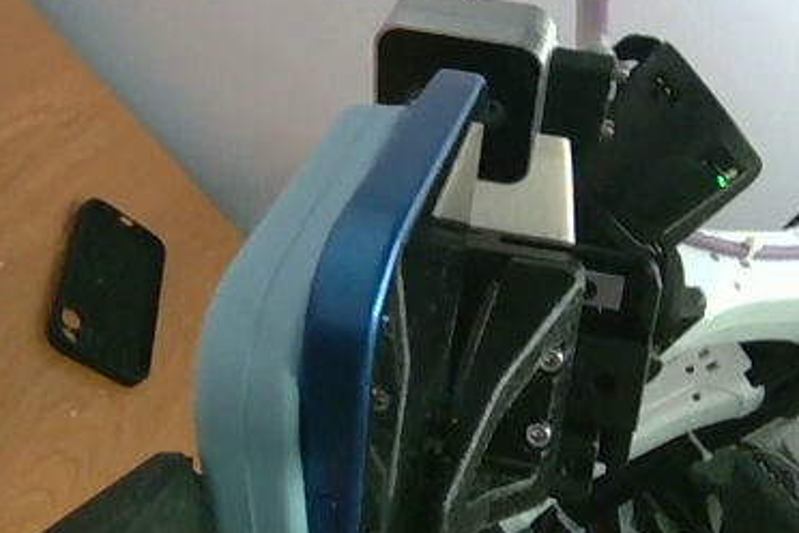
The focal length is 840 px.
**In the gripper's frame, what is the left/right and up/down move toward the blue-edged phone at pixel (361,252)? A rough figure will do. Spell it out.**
Left eleven millimetres, up twenty-eight millimetres

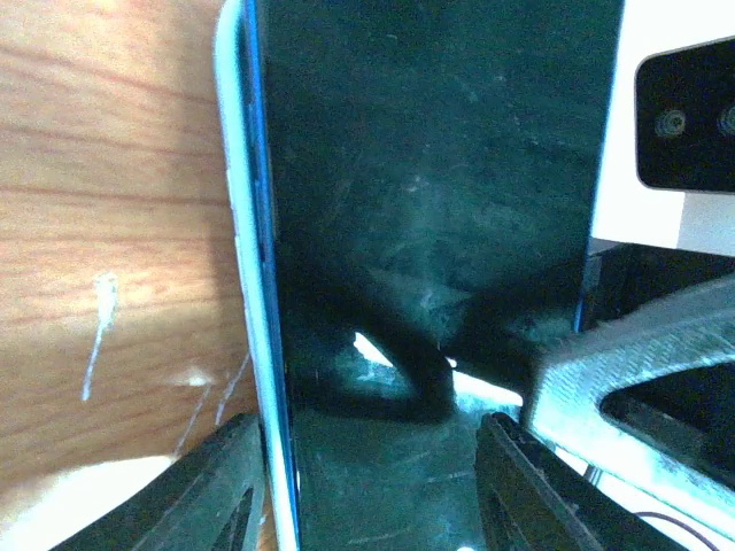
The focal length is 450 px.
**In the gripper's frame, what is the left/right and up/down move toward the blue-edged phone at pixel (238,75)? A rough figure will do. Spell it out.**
Left twenty-three millimetres, up seventy-one millimetres

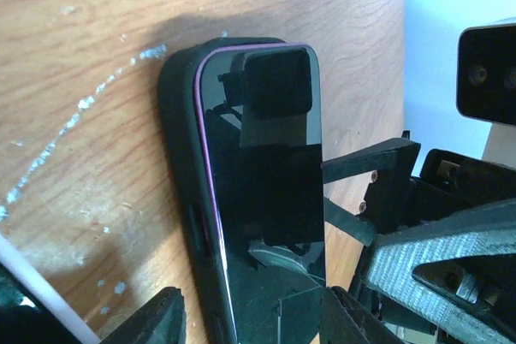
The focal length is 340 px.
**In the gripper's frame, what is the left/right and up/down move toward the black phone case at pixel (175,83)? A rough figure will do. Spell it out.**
Left twenty-one millimetres, up fifty-nine millimetres

